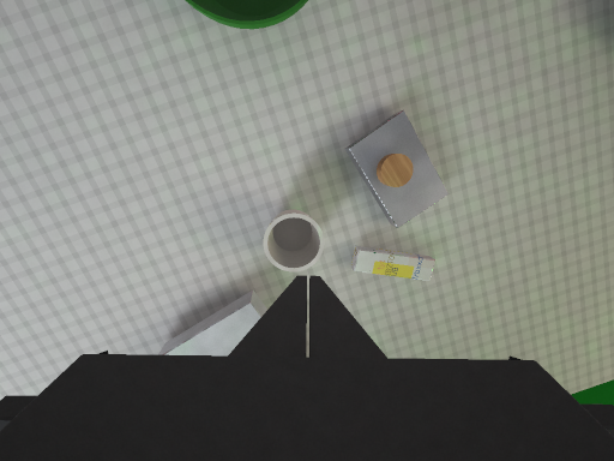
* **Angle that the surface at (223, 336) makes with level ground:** 0°
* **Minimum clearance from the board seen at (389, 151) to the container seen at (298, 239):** 4.8 centimeters
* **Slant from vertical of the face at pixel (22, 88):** 90°
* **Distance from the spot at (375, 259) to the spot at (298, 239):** 6.3 centimeters
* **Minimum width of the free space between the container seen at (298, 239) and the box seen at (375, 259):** 3.3 centimeters
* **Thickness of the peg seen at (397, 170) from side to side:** 2.3 centimeters
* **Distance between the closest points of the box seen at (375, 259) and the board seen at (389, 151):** 2.1 centimeters
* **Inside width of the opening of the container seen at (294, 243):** 3.5 centimeters
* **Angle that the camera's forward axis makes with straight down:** 15°
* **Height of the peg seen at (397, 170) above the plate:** 1.0 centimeters
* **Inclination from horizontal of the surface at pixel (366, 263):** 0°
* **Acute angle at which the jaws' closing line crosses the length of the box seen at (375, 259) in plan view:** 9°
